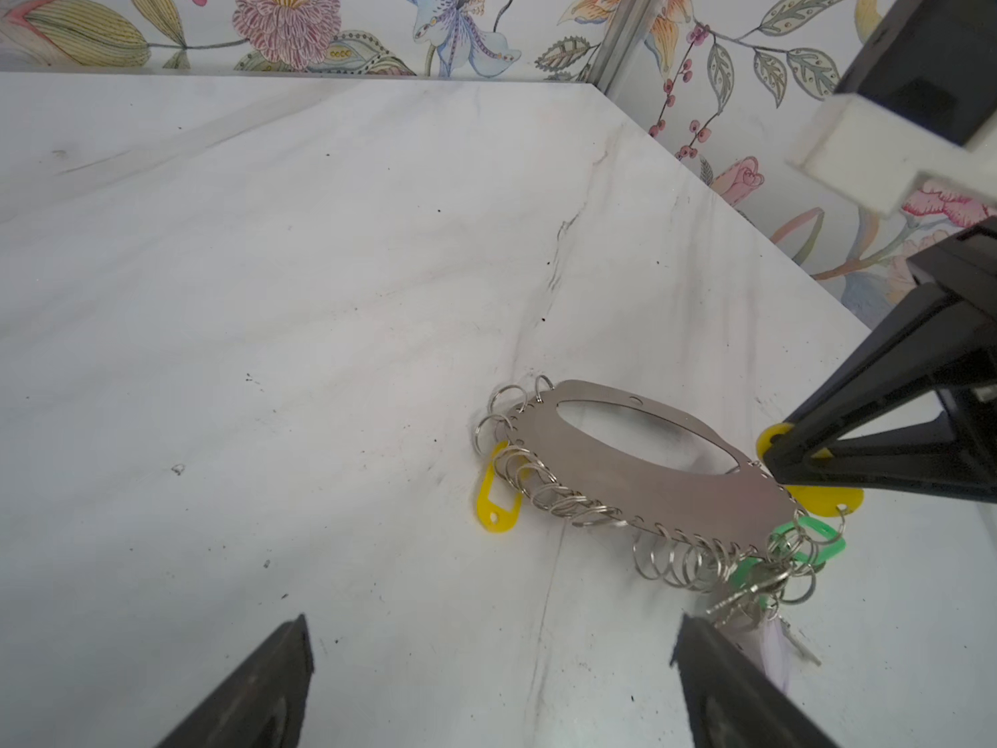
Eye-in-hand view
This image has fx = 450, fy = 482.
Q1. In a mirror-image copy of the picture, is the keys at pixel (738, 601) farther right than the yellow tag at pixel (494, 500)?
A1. No.

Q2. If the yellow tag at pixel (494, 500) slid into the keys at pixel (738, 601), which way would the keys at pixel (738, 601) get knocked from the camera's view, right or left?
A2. Right.

